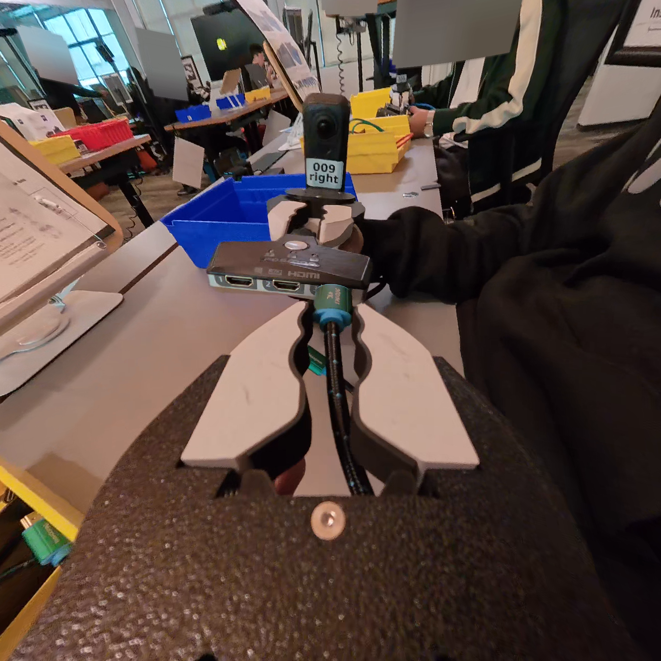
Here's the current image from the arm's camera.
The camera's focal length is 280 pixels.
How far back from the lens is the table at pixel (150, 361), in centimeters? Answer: 38.3
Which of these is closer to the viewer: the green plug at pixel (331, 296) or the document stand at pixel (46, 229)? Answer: green plug
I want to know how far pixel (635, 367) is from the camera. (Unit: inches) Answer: 7.5
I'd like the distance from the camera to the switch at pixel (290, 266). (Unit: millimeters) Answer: 155
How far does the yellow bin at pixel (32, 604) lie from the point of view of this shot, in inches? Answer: 8.3
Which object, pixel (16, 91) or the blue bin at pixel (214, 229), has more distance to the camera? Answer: pixel (16, 91)
